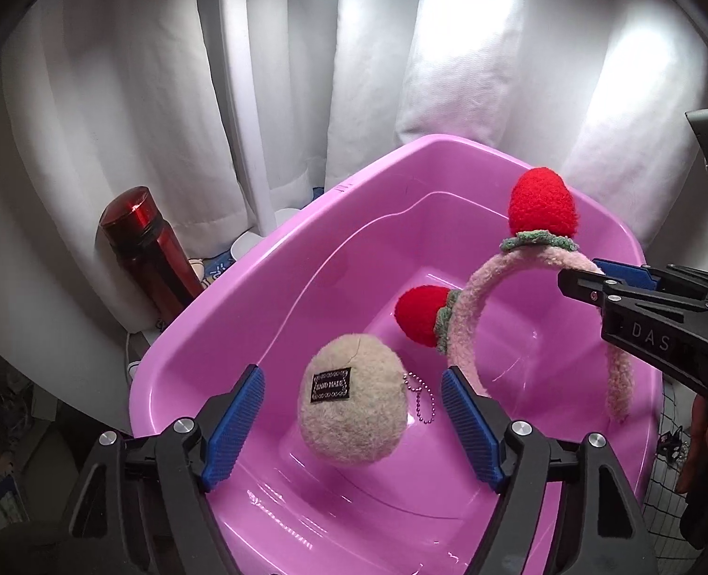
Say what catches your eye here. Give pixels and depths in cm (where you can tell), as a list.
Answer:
- red metal bottle [148,253]: 23.0 cm
- beige fluffy pom-pom keychain [354,407]
- headband [470,318]: 17.8 cm
- pink plastic tub [241,309]: 14.6 cm
- white lamp post [241,108]: 25.5 cm

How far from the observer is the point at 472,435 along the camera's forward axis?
3.08 inches

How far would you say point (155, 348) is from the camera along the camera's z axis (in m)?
0.112

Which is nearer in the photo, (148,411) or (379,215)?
(148,411)

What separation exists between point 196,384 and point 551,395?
29.3 centimetres

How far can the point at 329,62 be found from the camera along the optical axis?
0.331 m

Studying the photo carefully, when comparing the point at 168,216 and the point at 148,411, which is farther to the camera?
the point at 168,216

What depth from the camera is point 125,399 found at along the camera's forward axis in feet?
1.273

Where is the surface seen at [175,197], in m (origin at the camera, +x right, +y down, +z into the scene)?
(-0.237, -0.121, 0.317)

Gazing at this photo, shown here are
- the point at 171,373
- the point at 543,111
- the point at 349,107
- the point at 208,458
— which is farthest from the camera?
the point at 349,107

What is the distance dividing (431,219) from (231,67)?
28.4cm

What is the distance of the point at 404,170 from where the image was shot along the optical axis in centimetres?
23.6

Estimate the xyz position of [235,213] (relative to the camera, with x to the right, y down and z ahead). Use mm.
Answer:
(-164, -103, 368)

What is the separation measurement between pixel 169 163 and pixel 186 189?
4.4 centimetres

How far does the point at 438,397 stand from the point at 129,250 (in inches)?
13.84

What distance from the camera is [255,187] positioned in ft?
1.118

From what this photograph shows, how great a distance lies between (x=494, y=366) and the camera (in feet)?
0.983

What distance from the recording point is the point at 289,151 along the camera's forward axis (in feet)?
1.248
